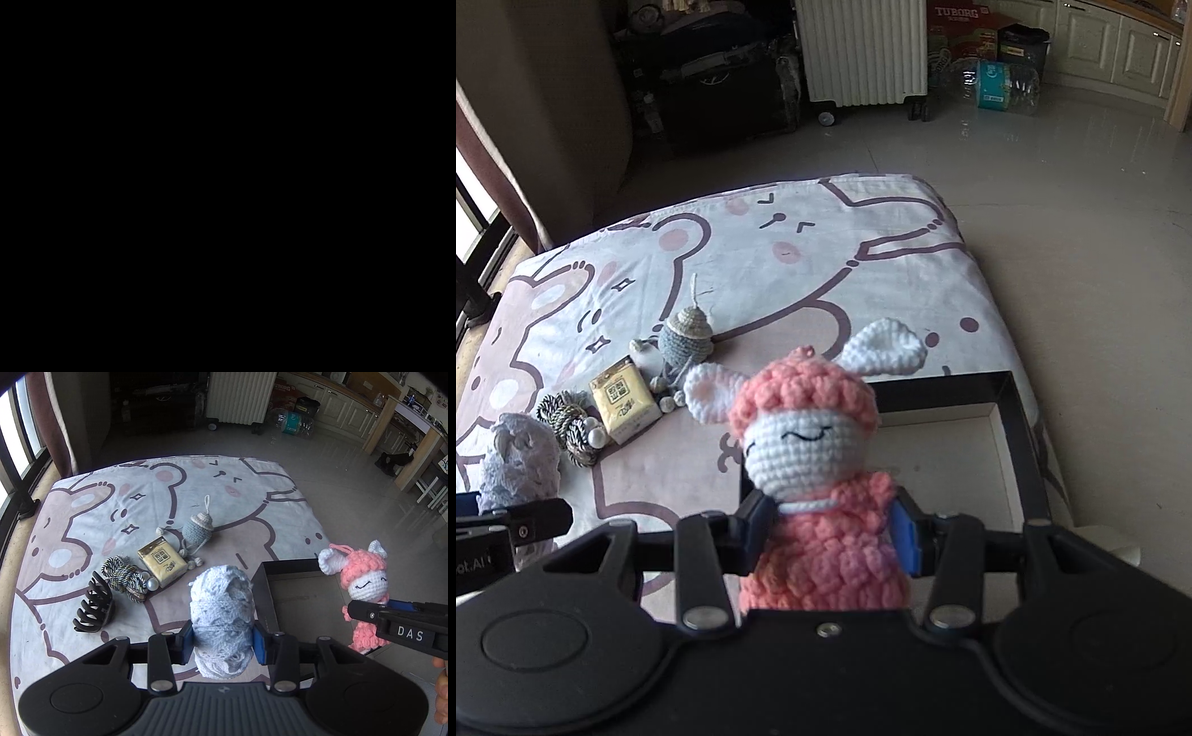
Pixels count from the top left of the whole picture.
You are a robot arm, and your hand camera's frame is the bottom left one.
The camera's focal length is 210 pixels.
Range to the black box at <262, 592>?
Options: 91.7 cm | 31.2 cm | 53.5 cm
31.2 cm

Can you tell me whether the tissue pack at <162, 561> or the cartoon-bear cloth at <84, 517> is closer to the camera?
Options: the tissue pack | the cartoon-bear cloth
the tissue pack

please estimate depth for pixel <245, 523>
Options: 21.6 cm | 30.4 cm | 42.8 cm
42.8 cm

Depth of pixel <154, 438> from the viewer?
Options: 88.4 cm | 49.5 cm
88.4 cm

